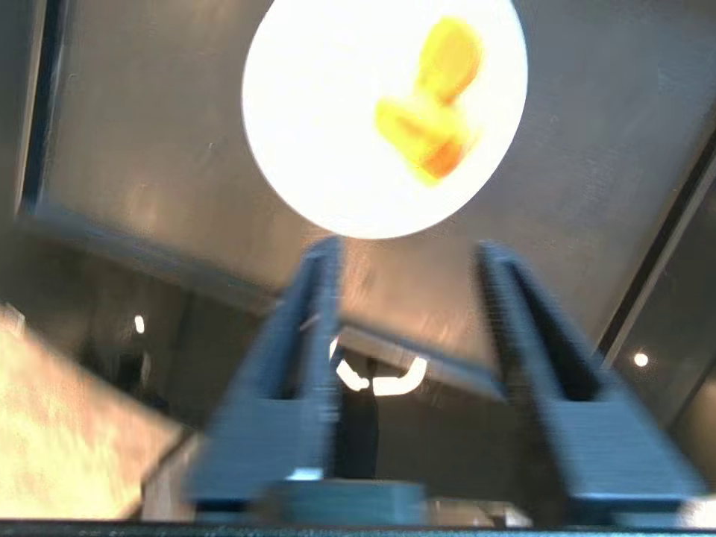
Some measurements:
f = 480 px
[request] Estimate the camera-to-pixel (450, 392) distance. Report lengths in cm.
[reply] 28
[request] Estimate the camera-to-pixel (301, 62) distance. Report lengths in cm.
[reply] 24
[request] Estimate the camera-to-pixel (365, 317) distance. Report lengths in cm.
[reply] 28
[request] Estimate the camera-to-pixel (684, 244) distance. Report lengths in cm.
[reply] 24
